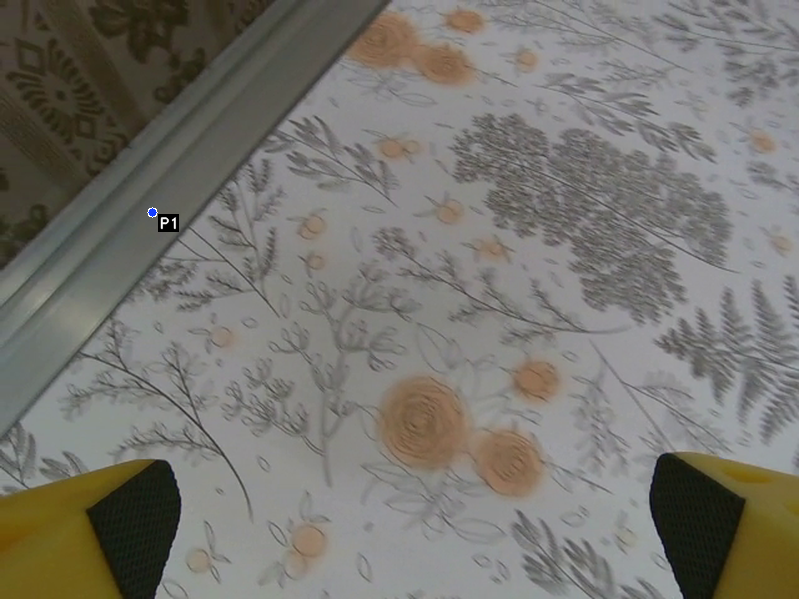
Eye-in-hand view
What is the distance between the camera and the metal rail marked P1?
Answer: 9.4 in
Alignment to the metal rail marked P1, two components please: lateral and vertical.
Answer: 5.0 in left, 0.3 in up
